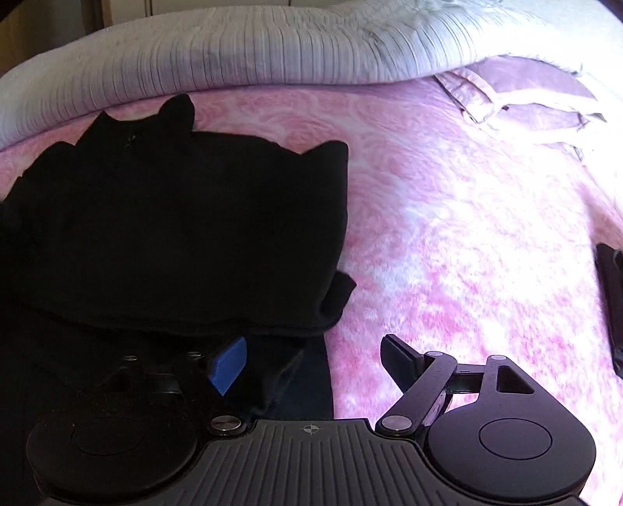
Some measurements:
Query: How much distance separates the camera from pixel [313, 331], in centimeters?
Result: 17.8
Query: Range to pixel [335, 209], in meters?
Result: 0.232
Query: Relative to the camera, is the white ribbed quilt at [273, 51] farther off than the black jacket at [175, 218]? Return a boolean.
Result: true
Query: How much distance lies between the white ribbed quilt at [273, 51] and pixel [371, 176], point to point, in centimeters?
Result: 28.4
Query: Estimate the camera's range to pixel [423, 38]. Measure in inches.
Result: 14.3
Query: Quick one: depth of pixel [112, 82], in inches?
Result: 13.4
